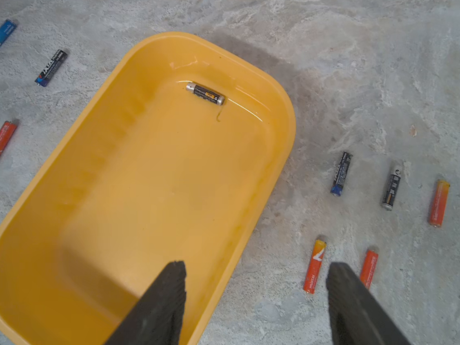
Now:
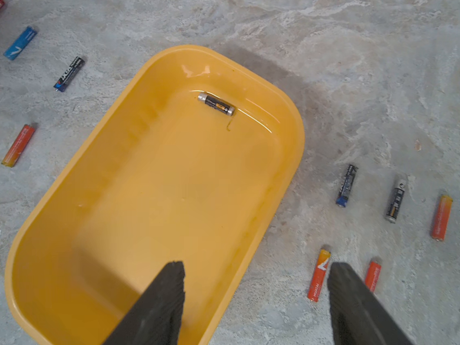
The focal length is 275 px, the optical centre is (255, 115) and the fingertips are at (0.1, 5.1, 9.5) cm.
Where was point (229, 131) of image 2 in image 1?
[218, 121]
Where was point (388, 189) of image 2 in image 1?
[384, 176]
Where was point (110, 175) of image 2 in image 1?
[95, 171]
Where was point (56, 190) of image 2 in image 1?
[36, 187]
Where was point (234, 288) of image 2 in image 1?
[225, 282]
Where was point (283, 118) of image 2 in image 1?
[275, 106]
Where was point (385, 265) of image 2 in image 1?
[382, 254]
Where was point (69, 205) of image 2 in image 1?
[51, 202]
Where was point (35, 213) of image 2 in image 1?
[13, 211]
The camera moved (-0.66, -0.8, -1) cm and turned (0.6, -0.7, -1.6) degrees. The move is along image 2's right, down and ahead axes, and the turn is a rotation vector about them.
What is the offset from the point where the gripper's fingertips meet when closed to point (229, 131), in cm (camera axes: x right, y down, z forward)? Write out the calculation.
Same point in image 1: (218, 121)
Lens distortion: small
Corrected for the turn = (218, 121) rotated by (-0.6, 0.7, 1.6) degrees = (221, 123)
Parallax in x = 221 − 229 = -8 px, too small to triangulate
Depth by eye ≈ 31.0 cm
Right of the camera ≈ -3.0 cm
Down from the camera ≈ 1.6 cm
Offset = (right, down, depth) − fingertips = (-3.0, 1.6, 31.0) − (0.1, 5.1, 9.5) = (-3.1, -3.5, 21.5) cm
Is that point where the fingertips would close? no
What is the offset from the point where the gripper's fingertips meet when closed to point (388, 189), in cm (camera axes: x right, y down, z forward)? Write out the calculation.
Same point in image 1: (384, 176)
Lens distortion: small
Corrected for the turn = (384, 176) rotated by (-0.6, 0.7, 1.6) degrees = (387, 183)
Parallax in y = 183 − 189 = -6 px, too small to triangulate
Depth by eye ≈ 29.6 cm
Right of the camera ≈ 14.3 cm
Down from the camera ≈ 7.4 cm
Offset = (right, down, depth) − fingertips = (14.3, 7.4, 29.6) − (0.1, 5.1, 9.5) = (14.2, 2.3, 20.1) cm
Is that point where the fingertips would close? no
